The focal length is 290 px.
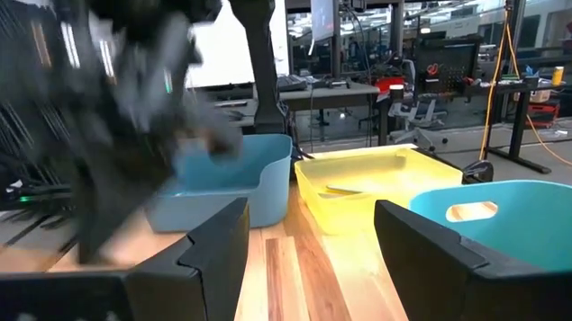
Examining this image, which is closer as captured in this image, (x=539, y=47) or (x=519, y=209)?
(x=519, y=209)

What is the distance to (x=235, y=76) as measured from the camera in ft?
9.736

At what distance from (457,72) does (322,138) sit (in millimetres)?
1859

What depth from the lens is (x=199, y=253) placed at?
0.066 metres

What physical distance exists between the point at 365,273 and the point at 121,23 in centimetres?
36.6

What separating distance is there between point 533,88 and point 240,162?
2874mm

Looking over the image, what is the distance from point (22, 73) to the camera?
0.169 m

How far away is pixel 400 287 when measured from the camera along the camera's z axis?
8.7 centimetres

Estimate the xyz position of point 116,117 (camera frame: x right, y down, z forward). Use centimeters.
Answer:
(-10.6, -2.7, 18.4)

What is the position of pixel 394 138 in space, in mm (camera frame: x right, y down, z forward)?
(1325, -263, 3507)

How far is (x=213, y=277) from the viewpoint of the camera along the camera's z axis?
0.067 m

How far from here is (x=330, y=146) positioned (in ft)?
11.569

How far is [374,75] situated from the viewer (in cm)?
268.8

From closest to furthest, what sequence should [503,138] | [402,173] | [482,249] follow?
[482,249] → [402,173] → [503,138]

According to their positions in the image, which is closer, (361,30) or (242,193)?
(242,193)

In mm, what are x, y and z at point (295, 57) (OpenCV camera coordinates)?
(119, -1195, 3387)

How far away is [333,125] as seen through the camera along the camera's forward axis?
423.1 cm

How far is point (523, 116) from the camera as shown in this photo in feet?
8.937

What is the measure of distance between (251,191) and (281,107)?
0.232 metres

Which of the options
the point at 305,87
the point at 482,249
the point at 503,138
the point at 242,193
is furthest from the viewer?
the point at 503,138

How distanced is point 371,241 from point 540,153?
354.0 centimetres
